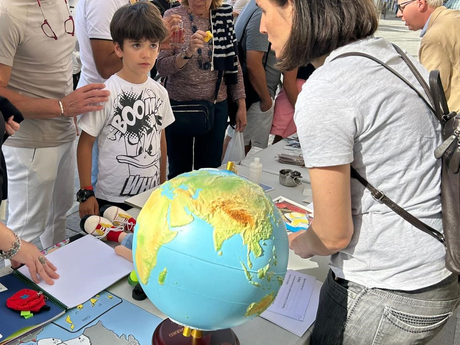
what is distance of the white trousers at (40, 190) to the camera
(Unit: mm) I'd estimate 1835mm.
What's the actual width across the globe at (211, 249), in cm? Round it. Somewhere near 28cm.
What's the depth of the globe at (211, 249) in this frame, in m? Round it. I'd say 0.88m.
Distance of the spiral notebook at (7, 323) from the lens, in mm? Looks like 1080mm.
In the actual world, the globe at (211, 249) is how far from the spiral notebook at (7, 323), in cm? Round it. 48cm
